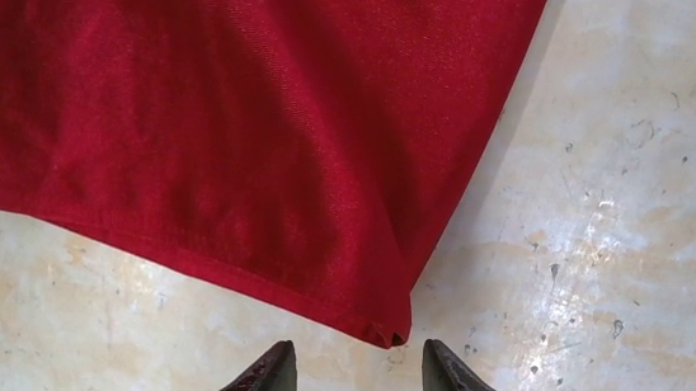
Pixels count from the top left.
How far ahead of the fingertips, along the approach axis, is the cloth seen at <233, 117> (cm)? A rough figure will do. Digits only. 9
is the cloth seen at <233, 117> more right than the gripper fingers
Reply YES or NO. NO
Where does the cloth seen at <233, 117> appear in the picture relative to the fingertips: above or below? above
